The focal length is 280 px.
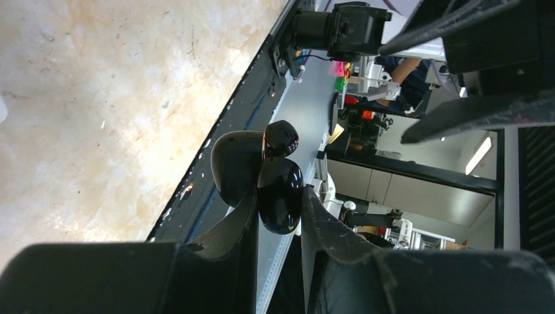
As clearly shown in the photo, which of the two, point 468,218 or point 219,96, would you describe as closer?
point 219,96

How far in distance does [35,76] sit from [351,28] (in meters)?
0.39

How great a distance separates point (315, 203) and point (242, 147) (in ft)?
0.15

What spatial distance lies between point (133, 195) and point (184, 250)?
246 millimetres

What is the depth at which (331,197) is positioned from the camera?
1.12m

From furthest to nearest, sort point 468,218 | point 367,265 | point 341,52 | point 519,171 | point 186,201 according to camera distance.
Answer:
point 468,218 > point 519,171 > point 341,52 > point 186,201 > point 367,265

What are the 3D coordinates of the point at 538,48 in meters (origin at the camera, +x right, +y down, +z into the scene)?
(0.147, -0.062, 0.161)

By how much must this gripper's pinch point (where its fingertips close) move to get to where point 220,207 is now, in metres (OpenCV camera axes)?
(-0.087, 0.051, 0.250)

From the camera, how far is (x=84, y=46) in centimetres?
18.6

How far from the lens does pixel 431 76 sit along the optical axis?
39.54 inches

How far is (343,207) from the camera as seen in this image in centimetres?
110.1

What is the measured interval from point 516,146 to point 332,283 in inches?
207.87

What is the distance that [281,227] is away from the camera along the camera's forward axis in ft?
0.44

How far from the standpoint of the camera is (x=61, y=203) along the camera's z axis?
0.639 ft

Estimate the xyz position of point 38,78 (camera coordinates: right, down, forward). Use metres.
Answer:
(-0.145, -0.047, 0.166)

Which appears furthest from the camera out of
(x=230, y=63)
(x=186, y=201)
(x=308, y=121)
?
(x=308, y=121)

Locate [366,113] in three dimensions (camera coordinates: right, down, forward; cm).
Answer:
(173.4, -89.9, 583.3)

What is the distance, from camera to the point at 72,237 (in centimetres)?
20.8

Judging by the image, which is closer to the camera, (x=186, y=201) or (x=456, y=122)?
(x=456, y=122)

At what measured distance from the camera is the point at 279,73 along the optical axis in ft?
1.58

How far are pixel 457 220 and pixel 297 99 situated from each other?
486.5 cm

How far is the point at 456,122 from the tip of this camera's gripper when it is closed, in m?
0.11

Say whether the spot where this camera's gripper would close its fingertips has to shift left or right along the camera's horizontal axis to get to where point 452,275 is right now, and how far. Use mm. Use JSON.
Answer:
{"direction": "right", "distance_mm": 19}

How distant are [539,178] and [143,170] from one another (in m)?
4.62

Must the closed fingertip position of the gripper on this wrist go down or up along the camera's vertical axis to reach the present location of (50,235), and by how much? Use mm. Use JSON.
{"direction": "down", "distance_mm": 35}

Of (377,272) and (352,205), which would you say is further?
(352,205)

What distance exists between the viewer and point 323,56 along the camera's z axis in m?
0.70
